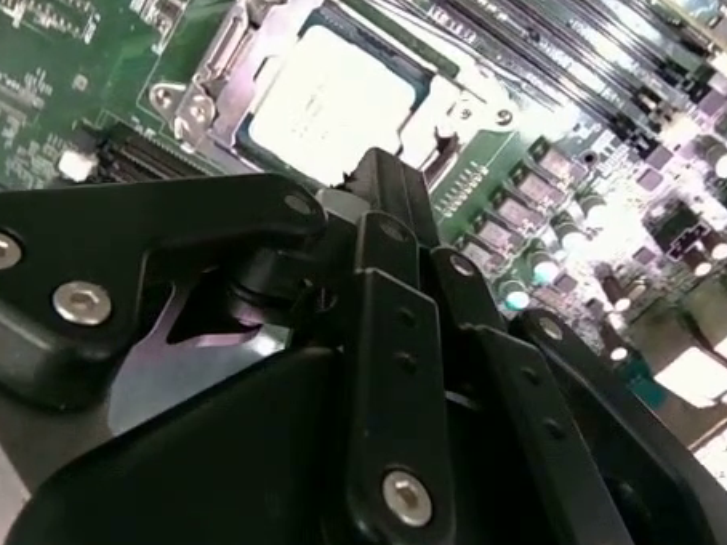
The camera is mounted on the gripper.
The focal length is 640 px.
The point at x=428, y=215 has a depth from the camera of 14.7 cm.
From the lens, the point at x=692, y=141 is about 20.5 cm away.
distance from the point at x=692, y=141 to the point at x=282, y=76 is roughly 13.3 cm
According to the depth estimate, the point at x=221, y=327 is 11.1 cm from the camera.
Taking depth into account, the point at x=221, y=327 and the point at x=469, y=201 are 12.9 cm apart.
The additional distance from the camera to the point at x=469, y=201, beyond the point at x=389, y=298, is 12.2 cm.
